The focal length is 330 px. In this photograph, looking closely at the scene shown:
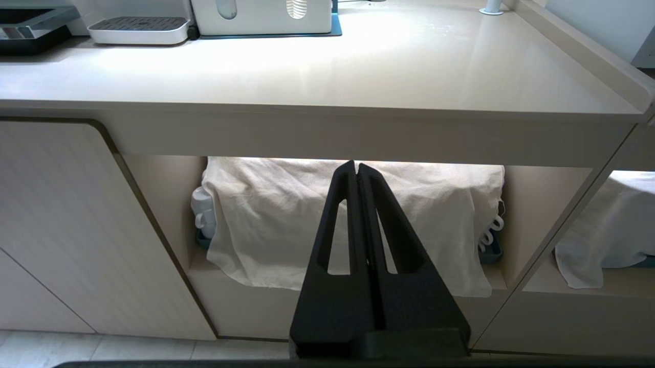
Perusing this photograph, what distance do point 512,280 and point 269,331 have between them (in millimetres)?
721

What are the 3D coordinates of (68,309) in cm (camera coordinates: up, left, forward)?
(-37.1, 78.7, 100.3)

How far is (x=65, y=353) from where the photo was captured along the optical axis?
1104 millimetres

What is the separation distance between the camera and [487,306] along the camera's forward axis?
87.6cm

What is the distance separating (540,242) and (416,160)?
369 mm

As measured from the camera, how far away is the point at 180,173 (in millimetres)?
784

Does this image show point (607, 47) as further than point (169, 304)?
No

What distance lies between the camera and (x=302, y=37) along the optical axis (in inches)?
27.32

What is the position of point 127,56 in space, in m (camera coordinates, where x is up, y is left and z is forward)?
(0.245, 0.376, 0.623)

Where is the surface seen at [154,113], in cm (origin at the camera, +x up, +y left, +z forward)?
(11.3, 26.6, 50.9)

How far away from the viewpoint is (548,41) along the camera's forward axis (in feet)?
2.218

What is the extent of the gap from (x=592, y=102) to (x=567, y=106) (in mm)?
42

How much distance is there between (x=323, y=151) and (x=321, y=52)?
0.714ft

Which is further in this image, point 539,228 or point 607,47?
point 539,228

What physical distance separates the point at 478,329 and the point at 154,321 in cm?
97.1

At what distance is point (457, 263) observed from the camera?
2.619ft

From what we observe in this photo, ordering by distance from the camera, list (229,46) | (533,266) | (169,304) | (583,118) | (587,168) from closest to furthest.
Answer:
(583,118) < (587,168) < (229,46) < (533,266) < (169,304)

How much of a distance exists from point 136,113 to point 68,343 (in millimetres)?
1070

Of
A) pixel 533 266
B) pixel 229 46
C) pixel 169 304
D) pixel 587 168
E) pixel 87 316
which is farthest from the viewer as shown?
pixel 87 316

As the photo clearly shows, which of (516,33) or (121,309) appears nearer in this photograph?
(516,33)

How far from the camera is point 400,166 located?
826mm

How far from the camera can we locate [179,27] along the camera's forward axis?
660 millimetres

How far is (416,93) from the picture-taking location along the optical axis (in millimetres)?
510
